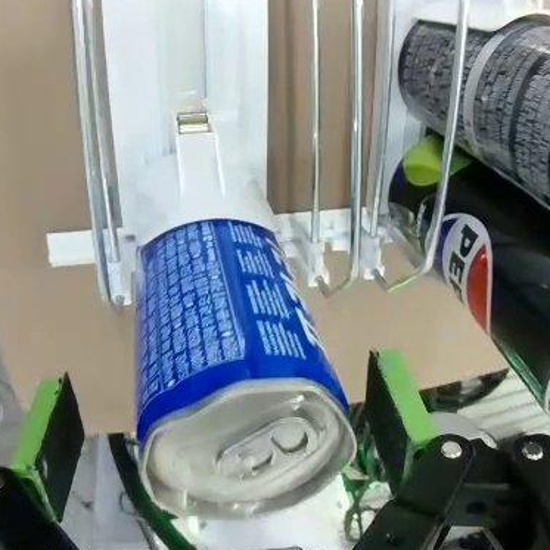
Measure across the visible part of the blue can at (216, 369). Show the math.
Real size ≈ 4.5 cm
Endpoints: (137, 377), (327, 358)
Apparent size = √((327 − 137)² + (377 − 358)²) = 191 px
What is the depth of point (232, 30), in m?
0.206
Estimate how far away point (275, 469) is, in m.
0.115
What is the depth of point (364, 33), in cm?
21.3
